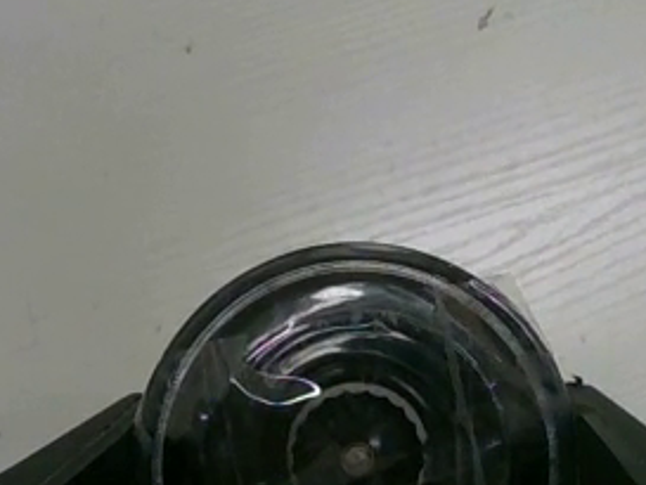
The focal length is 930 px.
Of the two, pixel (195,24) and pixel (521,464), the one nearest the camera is pixel (521,464).
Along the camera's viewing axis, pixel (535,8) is 27 centimetres out.
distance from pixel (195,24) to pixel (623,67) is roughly 12 centimetres
